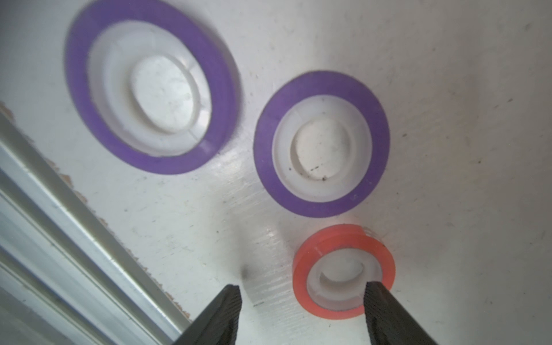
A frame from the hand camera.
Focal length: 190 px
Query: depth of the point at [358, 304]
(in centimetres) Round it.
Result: 11 centimetres.
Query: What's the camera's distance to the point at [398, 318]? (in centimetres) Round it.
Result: Approximately 7 centimetres.
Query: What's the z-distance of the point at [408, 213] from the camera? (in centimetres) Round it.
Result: The camera is 10 centimetres from the point at [408, 213].
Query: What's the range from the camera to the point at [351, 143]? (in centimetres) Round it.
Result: Maybe 8 centimetres.
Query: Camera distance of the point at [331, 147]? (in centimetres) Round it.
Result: That's 8 centimetres.
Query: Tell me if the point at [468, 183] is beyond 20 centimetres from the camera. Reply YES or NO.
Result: NO
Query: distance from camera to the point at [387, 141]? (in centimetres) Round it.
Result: Roughly 8 centimetres from the viewpoint.
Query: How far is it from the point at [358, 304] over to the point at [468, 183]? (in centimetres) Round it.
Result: The distance is about 8 centimetres.
